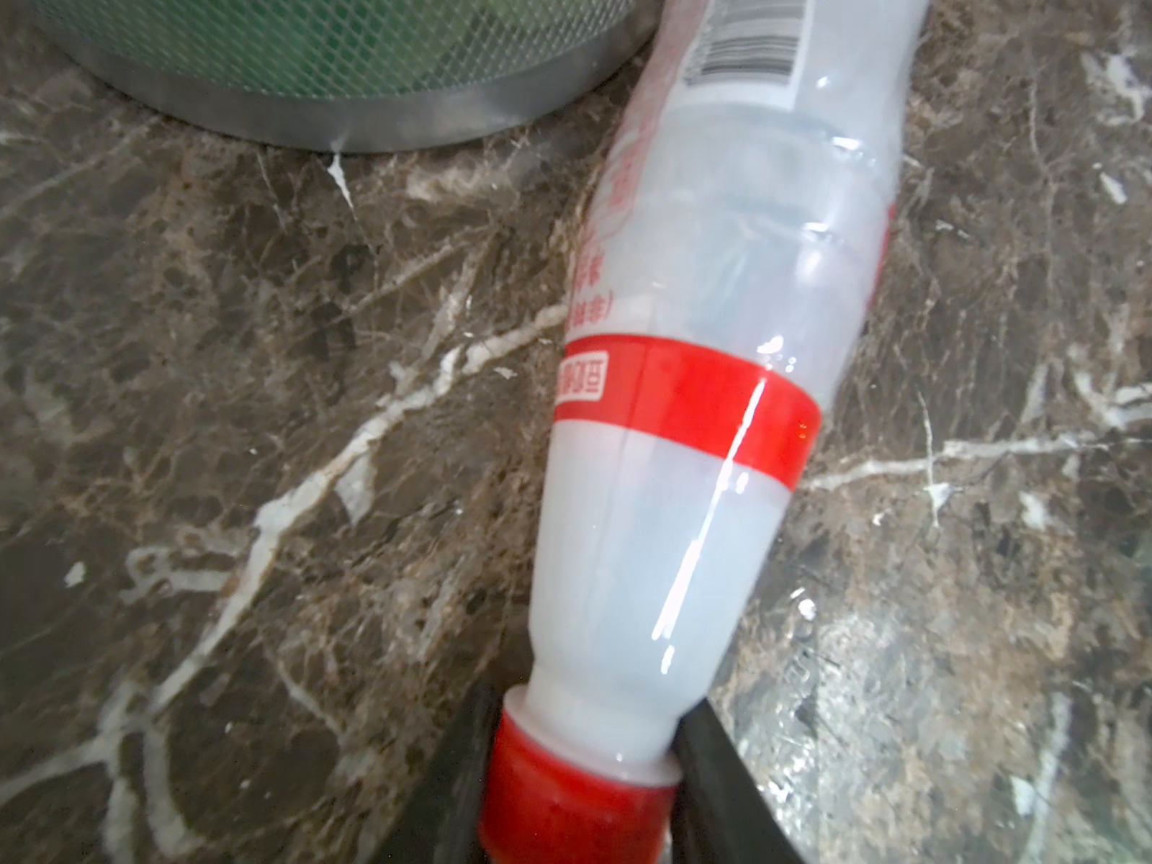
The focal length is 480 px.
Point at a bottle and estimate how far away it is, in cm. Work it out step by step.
Pixel: (739, 214)
Edges: (555, 400), (810, 451)
Span in the image = √((810 - 555)² + (451 - 400)²) = 260 px
Actual span ≈ 4.3 cm
Distance = focal length × actual span / span in the image = 480 × 4.3 / 260 = 7.9 cm
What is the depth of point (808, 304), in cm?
7.6
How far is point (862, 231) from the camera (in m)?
0.08
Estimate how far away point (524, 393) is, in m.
0.12
